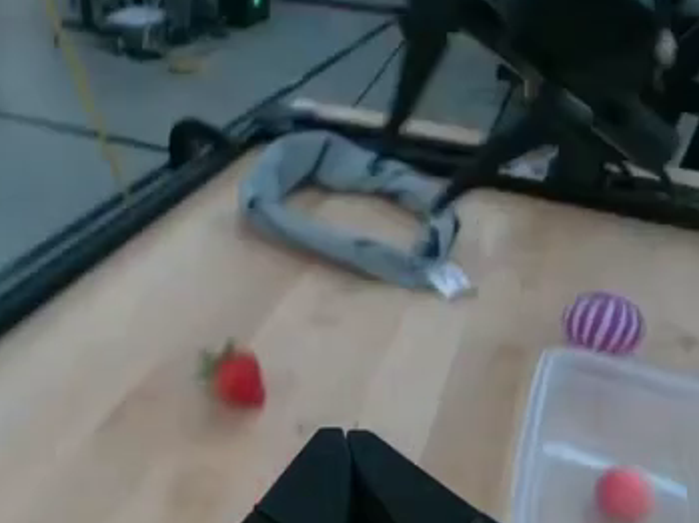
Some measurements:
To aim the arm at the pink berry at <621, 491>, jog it 16.7cm right and 13.5cm down.
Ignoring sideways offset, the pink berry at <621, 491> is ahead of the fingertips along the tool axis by 20.5cm.
